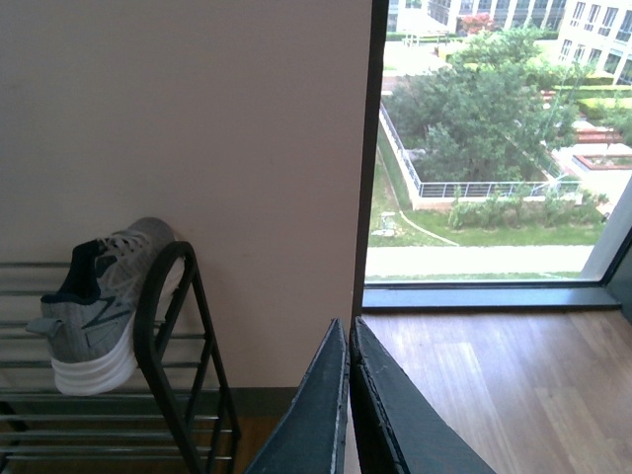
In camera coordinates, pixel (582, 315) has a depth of 1.152m.
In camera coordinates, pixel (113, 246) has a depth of 0.446m.
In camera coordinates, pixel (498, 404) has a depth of 0.921m.
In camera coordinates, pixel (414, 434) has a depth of 0.063m.
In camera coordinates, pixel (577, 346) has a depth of 1.059m.
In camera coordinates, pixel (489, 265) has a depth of 1.141m.
